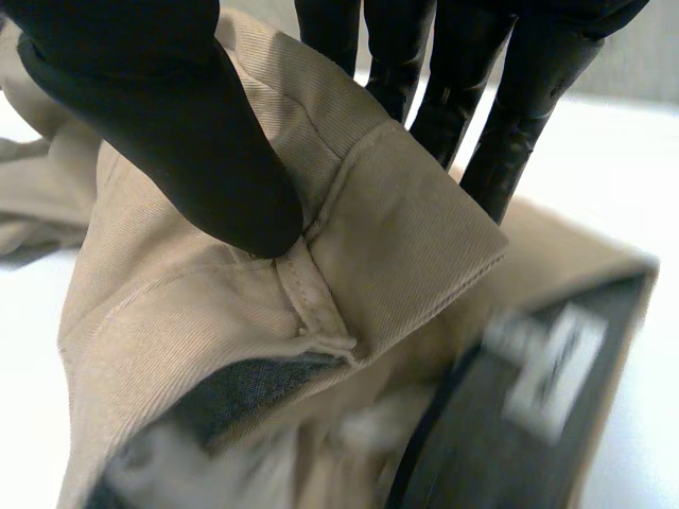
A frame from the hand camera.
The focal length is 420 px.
As for the spot at [644, 183] and the spot at [632, 59], the farther away is the spot at [632, 59].
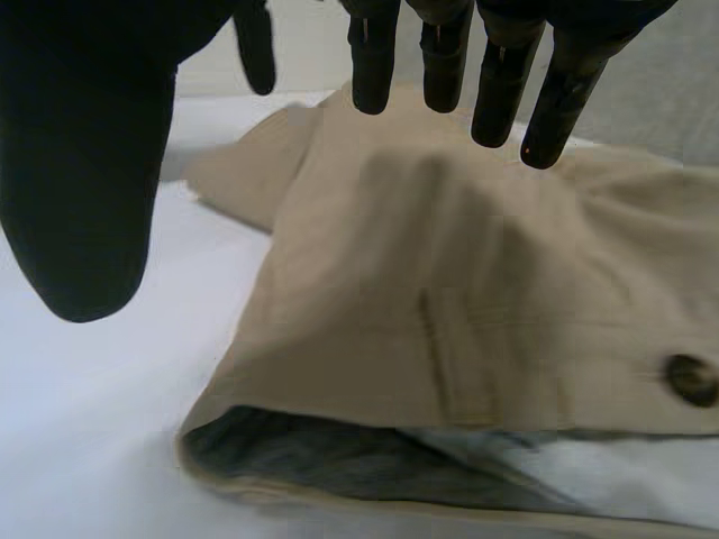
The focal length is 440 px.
As for the spot at [582, 133] and the spot at [711, 112], the farther away is the spot at [582, 133].
